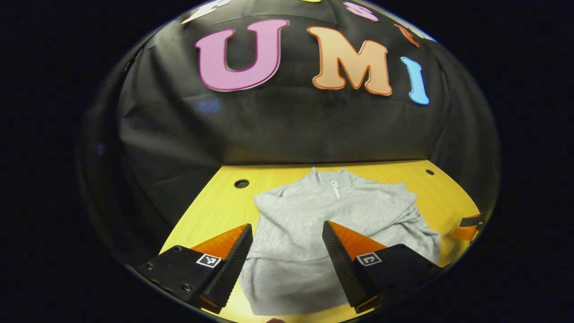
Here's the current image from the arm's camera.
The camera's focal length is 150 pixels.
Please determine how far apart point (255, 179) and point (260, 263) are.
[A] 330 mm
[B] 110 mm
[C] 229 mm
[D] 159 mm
[A]
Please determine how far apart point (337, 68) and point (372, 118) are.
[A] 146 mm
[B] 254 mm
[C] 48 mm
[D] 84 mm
[B]
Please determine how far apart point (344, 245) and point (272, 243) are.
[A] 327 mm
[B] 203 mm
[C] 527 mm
[B]
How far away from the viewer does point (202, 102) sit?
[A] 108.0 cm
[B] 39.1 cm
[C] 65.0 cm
[B]
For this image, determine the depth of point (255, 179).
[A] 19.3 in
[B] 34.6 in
[A]
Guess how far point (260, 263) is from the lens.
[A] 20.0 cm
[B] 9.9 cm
[A]
